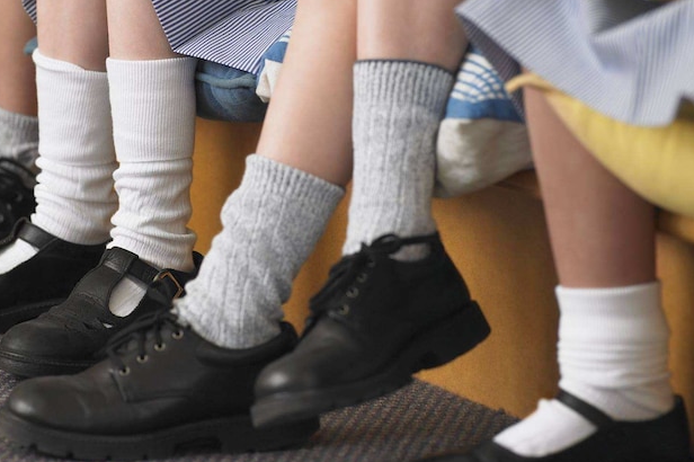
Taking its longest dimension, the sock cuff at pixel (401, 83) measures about 0.07 metres.
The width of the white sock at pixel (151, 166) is 0.06 metres.
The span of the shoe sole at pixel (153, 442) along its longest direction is 0.23 metres.
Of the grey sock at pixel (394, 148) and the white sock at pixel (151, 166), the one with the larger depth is the white sock.
